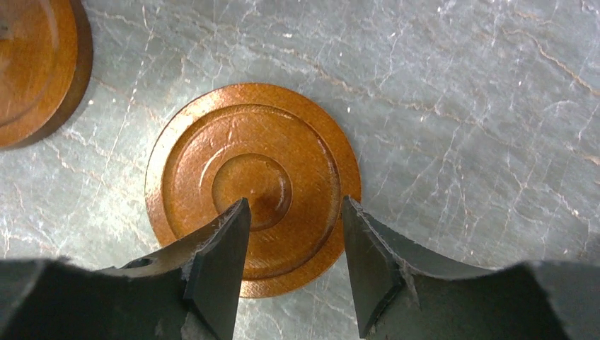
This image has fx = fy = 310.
* **the glossy ringed coaster at (250,144) forward distance from tips along the tool axis:** 1 in
* **left or right from the gripper to the glossy ringed coaster at (250,144):** Left
